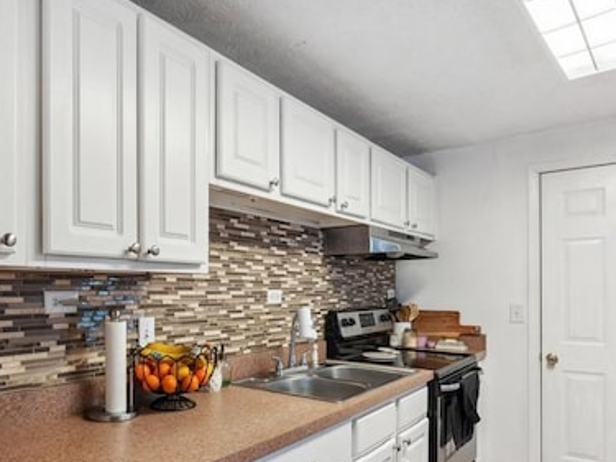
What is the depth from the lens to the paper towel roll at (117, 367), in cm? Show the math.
Edges: (116, 319), (115, 415)
Physical size parallel to the image plane ~ 29.2 cm
Size in the image = sqrt((116 - 115)**2 + (415 - 319)**2) = 96 px
Focal length ~ 480 px
Distance from the camera = focal length * physical size / size in the image = 480 * 29.2 / 96 = 146.0 cm
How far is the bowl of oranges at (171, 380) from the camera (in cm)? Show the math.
Edges: (131, 367), (217, 367)
Physical size parallel to the image plane ~ 27.5 cm
Size in the image = 217 - 131 = 86 px
Distance from the camera = focal length * physical size / size in the image = 480 * 27.5 / 86 = 153.5 cm
